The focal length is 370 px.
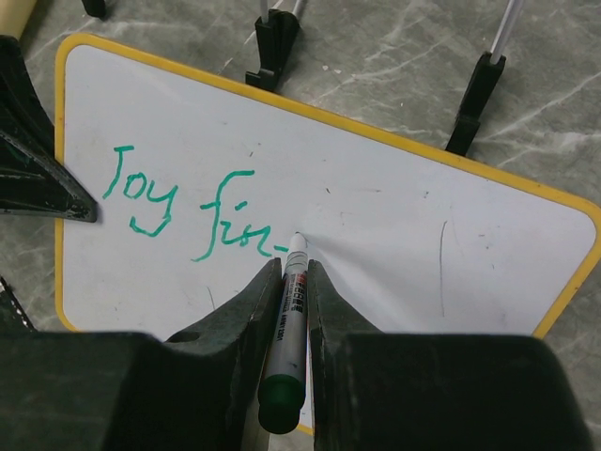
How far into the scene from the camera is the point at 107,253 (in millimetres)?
238

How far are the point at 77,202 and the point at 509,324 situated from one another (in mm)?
259

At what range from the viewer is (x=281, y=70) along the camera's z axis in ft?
0.954

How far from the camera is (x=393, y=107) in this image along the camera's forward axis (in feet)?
0.886

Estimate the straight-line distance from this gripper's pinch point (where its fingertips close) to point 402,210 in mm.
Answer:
71

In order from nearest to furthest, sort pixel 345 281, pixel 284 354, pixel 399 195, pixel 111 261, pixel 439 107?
pixel 284 354 → pixel 399 195 → pixel 345 281 → pixel 111 261 → pixel 439 107

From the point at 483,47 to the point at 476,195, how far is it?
0.457 feet

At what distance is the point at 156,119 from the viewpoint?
7.87 inches

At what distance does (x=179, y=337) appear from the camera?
2.94 inches

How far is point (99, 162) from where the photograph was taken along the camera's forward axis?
0.216m

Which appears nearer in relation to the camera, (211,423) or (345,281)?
(211,423)

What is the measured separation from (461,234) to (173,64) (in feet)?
0.559

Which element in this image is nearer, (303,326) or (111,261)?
(303,326)

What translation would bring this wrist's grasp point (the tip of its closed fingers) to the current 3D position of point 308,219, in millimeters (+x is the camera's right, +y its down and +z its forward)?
(6, -21, 51)

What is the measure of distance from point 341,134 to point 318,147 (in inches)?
0.51

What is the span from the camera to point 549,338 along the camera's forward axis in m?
0.237

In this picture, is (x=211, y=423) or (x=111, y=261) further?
(x=111, y=261)

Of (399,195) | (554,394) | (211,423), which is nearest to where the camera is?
(554,394)

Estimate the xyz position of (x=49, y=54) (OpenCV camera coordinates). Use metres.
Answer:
(-0.257, -0.168, 0.363)

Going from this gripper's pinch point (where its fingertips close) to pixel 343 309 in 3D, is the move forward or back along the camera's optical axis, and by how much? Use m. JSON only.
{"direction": "back", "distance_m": 0.055}

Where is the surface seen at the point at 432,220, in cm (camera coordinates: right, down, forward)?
(6.3, -0.2, 18.7)

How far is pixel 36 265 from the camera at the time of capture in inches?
14.08

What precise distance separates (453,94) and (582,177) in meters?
0.100

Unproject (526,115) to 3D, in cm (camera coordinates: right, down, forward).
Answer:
(14.7, -7.3, 24.6)

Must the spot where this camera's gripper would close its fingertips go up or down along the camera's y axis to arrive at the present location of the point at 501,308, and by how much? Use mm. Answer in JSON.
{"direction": "down", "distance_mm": 26}

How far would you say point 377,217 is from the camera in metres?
0.192

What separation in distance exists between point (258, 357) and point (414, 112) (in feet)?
0.755
